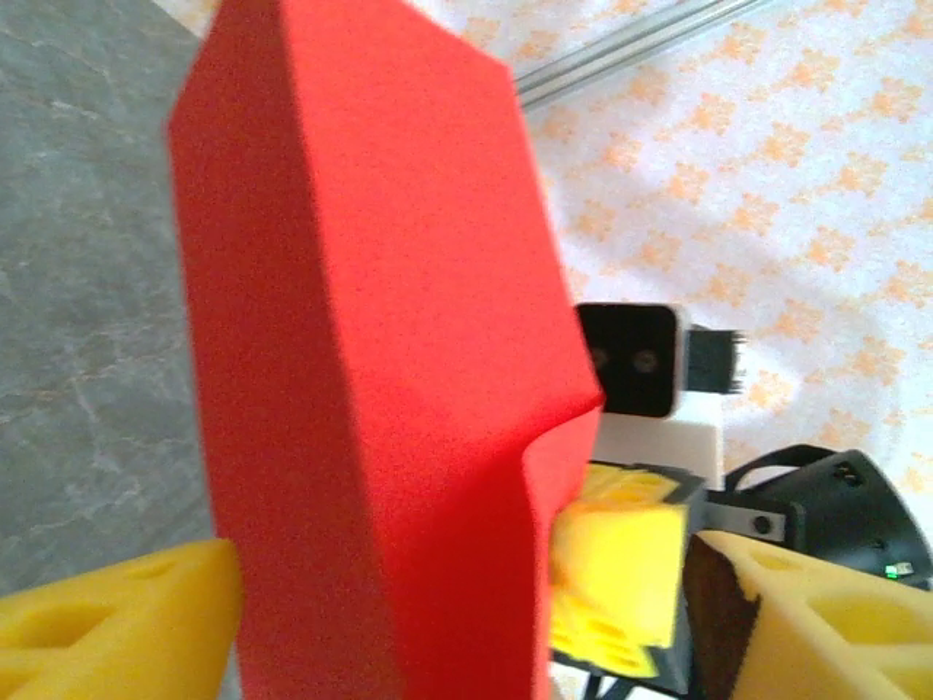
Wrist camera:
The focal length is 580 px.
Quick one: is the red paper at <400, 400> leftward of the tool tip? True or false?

True.

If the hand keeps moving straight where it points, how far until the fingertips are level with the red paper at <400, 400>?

0.019 m or so.

